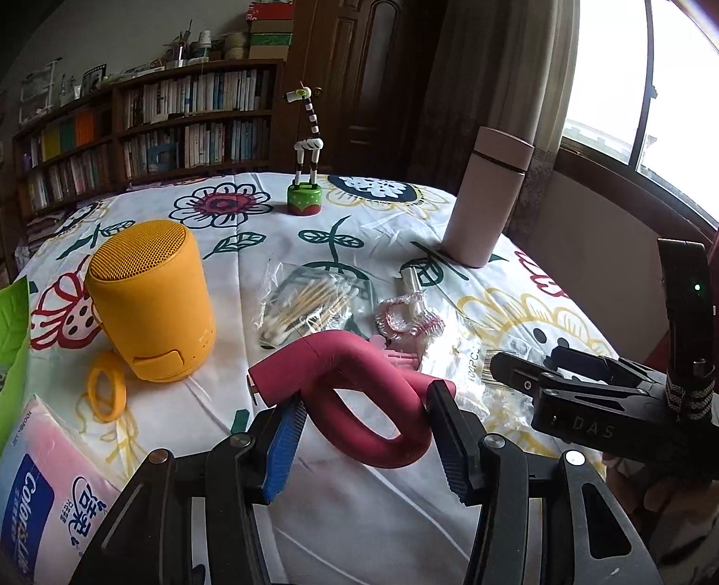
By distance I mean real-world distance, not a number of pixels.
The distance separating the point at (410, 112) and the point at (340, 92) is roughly 0.43 m.
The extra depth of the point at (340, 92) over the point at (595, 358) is 1.14 m.
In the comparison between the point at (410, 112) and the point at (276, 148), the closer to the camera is the point at (276, 148).
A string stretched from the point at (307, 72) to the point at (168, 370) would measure 1.58 m.
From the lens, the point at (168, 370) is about 0.13 m away.
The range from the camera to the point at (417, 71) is 1.31 m.
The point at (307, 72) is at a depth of 1.16 m.
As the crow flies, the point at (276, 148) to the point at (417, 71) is 0.95 m.
